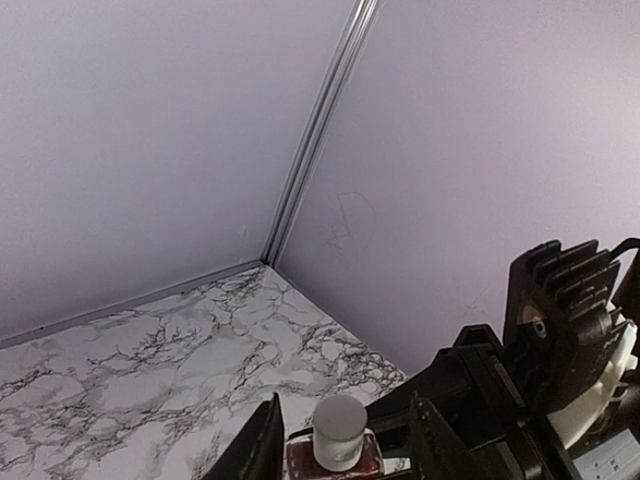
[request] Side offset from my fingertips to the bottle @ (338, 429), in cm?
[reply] left by 0.2 cm
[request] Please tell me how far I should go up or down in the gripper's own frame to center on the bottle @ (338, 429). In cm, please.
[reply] down by 0.5 cm
